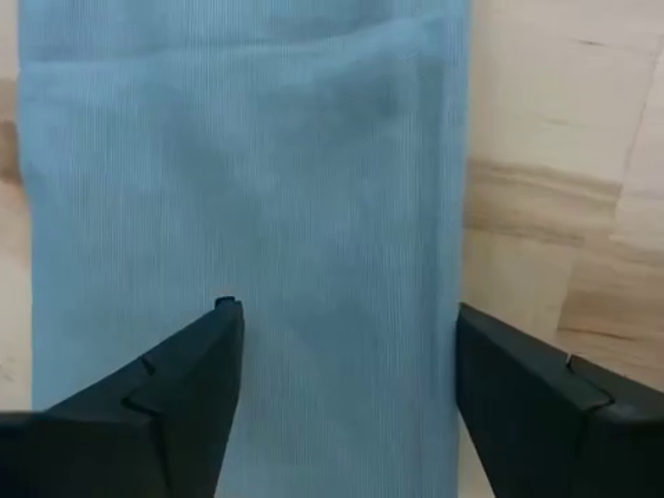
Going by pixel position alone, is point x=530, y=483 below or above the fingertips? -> below
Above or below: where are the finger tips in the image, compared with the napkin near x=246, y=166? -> below
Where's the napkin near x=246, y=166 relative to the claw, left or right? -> left
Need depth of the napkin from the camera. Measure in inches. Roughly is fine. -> approx. 5 inches
